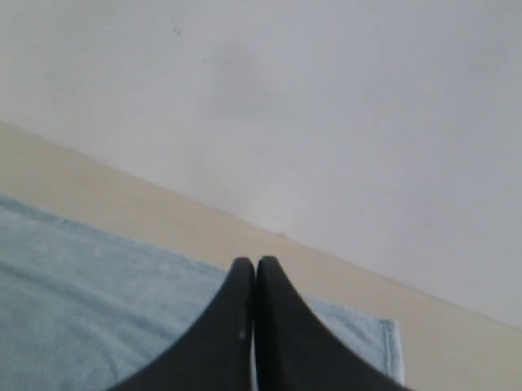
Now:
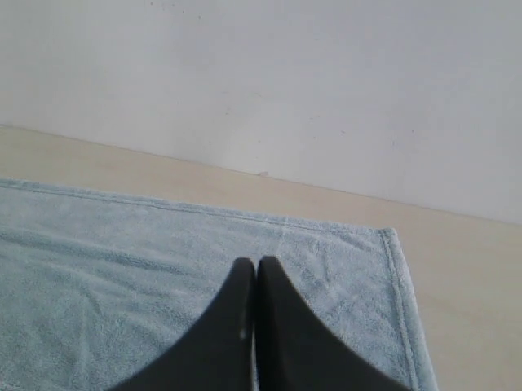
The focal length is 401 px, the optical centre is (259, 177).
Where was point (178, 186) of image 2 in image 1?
[200, 240]
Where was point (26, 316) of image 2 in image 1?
[55, 375]
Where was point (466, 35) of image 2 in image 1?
[491, 153]
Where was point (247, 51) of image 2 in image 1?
[282, 127]
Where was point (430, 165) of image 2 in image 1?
[441, 260]
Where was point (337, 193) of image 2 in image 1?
[349, 267]
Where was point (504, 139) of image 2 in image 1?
[516, 250]
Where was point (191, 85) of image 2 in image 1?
[226, 147]
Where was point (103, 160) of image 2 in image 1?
[135, 201]
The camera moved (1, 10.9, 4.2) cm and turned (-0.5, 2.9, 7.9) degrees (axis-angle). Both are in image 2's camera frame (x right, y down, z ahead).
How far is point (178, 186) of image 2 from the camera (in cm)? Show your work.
In image 1: (200, 240)
Lens distortion: small
Without the rotation = (200, 240) rotated by (0.5, -2.9, -7.9) degrees = (188, 246)
Disparity in y = 246 - 186 = 60 px
Pixels from centre = 246 - 177 = 69 px
Depth = (focal length × move down - pixels from centre × move ahead) / disparity = (401 × 10.9 - 69 × 4.2) / 60 = (4370.9 - 289.8) / 60 = 4081.1 / 60 = 68.0 cm
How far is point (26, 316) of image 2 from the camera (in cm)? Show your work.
In image 1: (55, 375)
Lens distortion: small
Without the rotation = (55, 375) rotated by (0.5, -2.9, -7.9) degrees = (60, 404)
Disparity in y = 404 - 316 = 88 px
Pixels from centre = 404 - 177 = 227 px
Depth = (focal length × move down - pixels from centre × move ahead) / disparity = (401 × 10.9 - 227 × 4.2) / 88 = (4370.9 - 953.4) / 88 = 3417.5 / 88 = 38.8 cm
